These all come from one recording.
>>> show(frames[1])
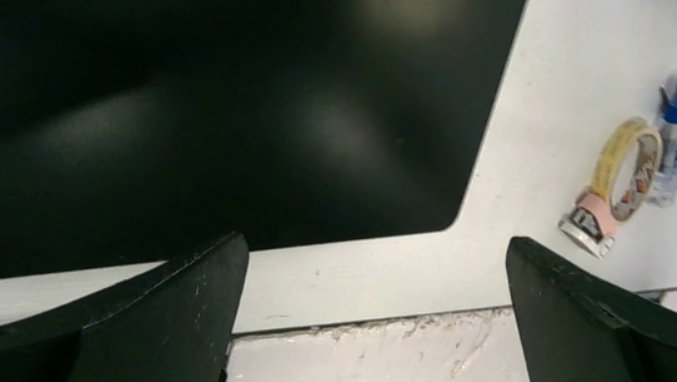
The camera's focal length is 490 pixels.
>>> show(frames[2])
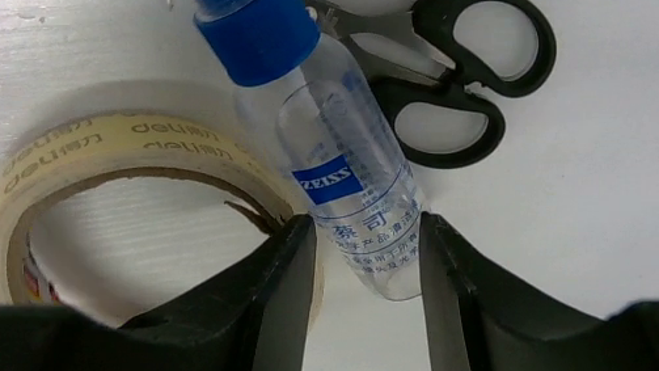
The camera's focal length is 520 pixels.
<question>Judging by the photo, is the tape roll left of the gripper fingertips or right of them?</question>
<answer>left</answer>
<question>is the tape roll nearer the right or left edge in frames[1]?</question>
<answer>right</answer>
